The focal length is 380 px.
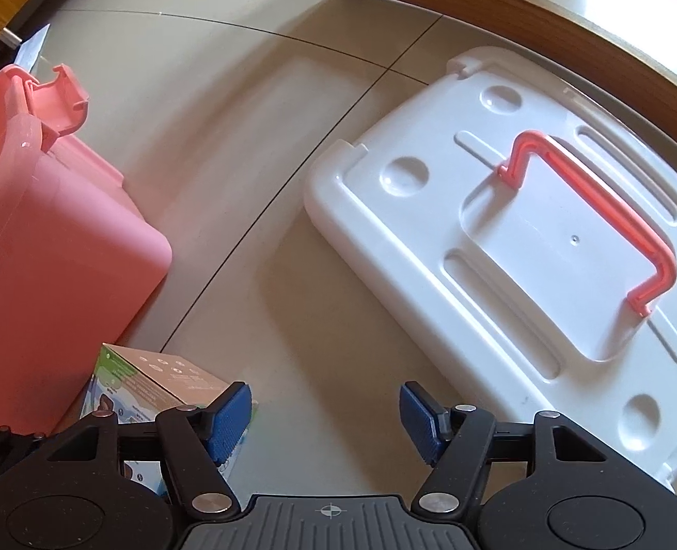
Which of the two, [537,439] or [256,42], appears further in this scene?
[256,42]

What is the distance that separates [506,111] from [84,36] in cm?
69.3

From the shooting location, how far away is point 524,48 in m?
0.255

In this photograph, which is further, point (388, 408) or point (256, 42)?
point (256, 42)

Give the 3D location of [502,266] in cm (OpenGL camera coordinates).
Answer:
(8.8, 0.6, -19.5)

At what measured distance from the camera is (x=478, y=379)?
174 mm

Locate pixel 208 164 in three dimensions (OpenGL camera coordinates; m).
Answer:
(-0.105, 0.092, -0.296)

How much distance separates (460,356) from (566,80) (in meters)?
0.235

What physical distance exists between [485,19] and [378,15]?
9.8 cm

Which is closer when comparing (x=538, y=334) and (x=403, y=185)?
(x=538, y=334)

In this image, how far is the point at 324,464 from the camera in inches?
8.47

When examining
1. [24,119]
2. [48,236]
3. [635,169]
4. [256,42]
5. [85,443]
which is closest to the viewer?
[85,443]

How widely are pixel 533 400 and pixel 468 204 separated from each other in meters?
0.112

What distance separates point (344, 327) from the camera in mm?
234

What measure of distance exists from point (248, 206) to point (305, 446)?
171 millimetres

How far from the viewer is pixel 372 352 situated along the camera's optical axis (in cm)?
22.6

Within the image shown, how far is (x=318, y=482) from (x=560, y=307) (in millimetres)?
173

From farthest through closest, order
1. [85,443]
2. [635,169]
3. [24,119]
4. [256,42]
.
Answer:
1. [256,42]
2. [635,169]
3. [24,119]
4. [85,443]

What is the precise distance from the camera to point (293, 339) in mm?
240

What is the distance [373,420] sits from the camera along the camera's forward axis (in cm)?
21.5

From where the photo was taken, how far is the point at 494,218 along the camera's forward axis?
20.3cm

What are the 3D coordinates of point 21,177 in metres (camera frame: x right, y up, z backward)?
(-0.136, 0.046, -0.122)

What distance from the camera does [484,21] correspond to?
0.259 metres
